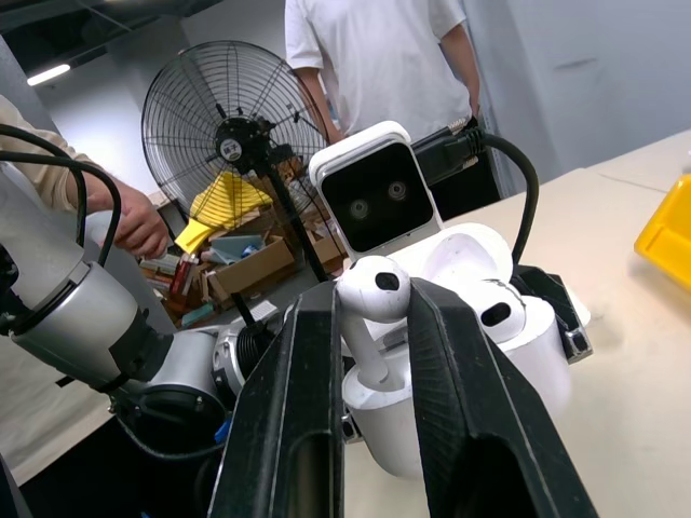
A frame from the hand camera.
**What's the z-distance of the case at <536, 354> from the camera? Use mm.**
122 millimeters.

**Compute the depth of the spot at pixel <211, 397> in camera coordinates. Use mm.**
283 millimeters.

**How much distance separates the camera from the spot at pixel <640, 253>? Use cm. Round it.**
36 centimeters.

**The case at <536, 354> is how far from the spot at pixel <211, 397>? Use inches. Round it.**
9 inches.

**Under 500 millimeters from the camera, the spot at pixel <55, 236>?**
Yes.

